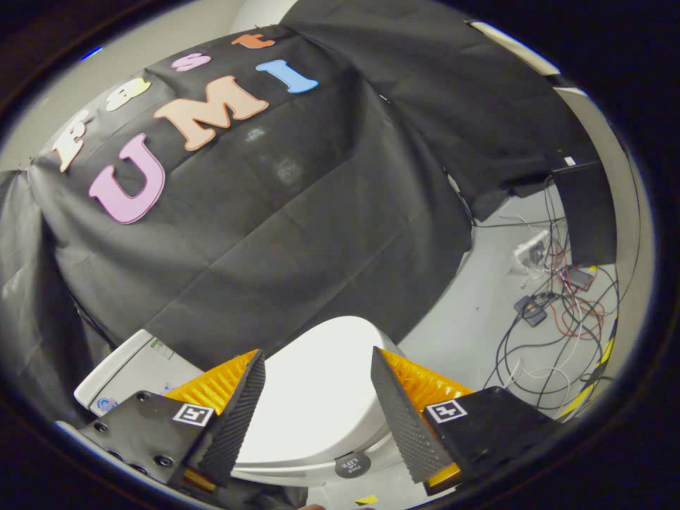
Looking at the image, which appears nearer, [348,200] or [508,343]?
[508,343]

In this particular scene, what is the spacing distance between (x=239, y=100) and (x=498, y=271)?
1095 millimetres

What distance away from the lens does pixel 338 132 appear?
74.5cm

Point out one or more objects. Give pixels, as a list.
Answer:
- closed toilet lid (316,404)

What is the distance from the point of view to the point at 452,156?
884 millimetres

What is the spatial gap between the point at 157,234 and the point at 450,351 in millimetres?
929

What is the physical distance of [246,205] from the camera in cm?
64.5

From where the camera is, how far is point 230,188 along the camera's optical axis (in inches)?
24.55

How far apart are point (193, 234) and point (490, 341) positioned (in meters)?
0.875

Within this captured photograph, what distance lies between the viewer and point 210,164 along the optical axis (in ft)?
1.934

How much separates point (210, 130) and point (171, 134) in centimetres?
14.8

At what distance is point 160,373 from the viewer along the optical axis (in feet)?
1.044

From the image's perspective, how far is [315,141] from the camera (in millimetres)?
713

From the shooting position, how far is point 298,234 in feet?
2.291

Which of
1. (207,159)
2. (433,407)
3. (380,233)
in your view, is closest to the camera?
(433,407)

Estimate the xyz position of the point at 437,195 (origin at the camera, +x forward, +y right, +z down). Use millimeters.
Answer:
(875, 405, -281)

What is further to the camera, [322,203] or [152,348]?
[322,203]

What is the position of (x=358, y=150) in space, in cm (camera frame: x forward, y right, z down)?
(77.9, 7.3, -44.4)
